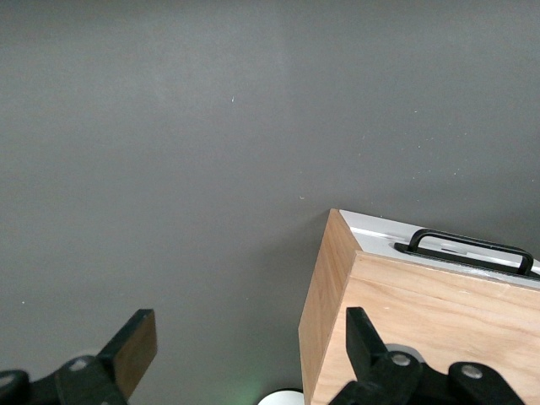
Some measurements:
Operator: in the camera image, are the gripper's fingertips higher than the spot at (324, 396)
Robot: Yes.
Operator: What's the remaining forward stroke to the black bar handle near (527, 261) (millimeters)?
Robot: Around 265 millimeters to go.
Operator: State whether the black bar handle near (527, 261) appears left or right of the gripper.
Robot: The black bar handle near (527, 261)? right.
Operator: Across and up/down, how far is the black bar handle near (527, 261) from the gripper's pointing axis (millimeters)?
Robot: Go 349 millimeters to the right and 34 millimeters down.
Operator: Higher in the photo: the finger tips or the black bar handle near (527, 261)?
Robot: The black bar handle near (527, 261) is higher in the photo.
